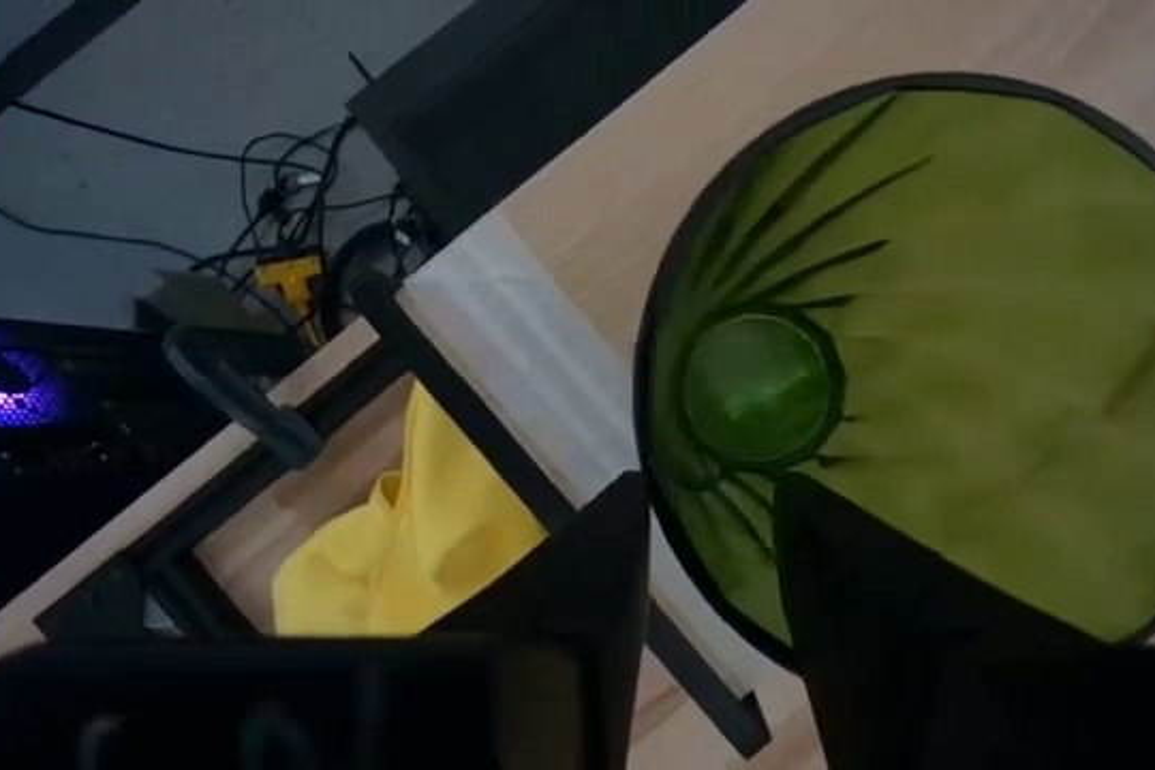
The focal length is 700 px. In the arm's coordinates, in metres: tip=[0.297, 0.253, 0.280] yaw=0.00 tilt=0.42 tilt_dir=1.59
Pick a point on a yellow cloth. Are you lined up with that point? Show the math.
Yellow cloth: pixel (390, 544)
Going straight down, the gripper lands at: (696, 472)
Offset right in the picture ≈ -0.156 m
Offset up in the picture ≈ -0.043 m
Picture right, in the arm's axes = (cos(yaw), sin(yaw)) = (cos(0.00), sin(0.00)) = (1.000, 0.000)
Picture up, in the arm's axes = (-sin(yaw), cos(yaw)) = (0.000, 1.000)
Move = offset right * picture right + offset up * picture up = -0.156 * (1.000, 0.000) + (-0.043) * (0.000, 1.000) = (-0.156, -0.043) m
Target = tip + move = (0.297, 0.253) + (-0.156, -0.043) = (0.141, 0.210) m
Distance to move = sqrt((-0.156)^2 + (-0.043)^2) = 0.162 m
Lined up (within 0.02 m)? 0.162 >= 0.02, so no
